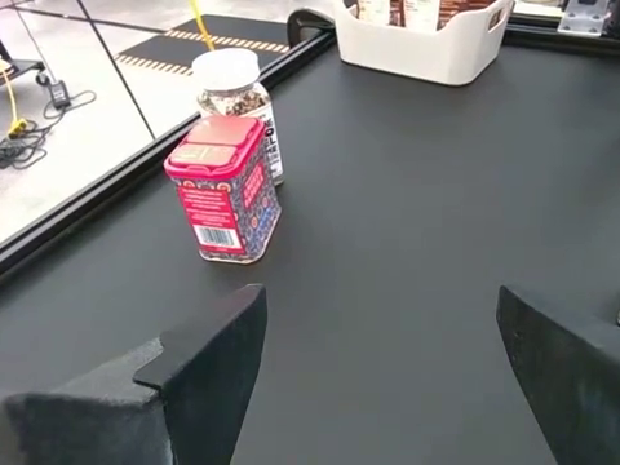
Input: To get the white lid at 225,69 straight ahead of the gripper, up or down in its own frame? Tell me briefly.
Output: Shift up.
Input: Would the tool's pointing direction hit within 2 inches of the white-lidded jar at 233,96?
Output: no
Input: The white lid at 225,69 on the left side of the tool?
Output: yes
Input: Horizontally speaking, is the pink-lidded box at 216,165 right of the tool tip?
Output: no
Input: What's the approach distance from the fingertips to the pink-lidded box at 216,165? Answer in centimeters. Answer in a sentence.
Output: The approach-axis offset between the TCP and the pink-lidded box at 216,165 is 14.6 centimeters.
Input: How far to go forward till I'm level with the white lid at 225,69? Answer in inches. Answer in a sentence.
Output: Only counting the approach direction, the white lid at 225,69 is forward of the fingertip plane by 8.5 inches.
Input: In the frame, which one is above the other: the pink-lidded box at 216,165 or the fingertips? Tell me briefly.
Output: In the frame, the pink-lidded box at 216,165 is above the fingertips.
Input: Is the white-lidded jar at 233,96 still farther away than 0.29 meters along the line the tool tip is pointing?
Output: no
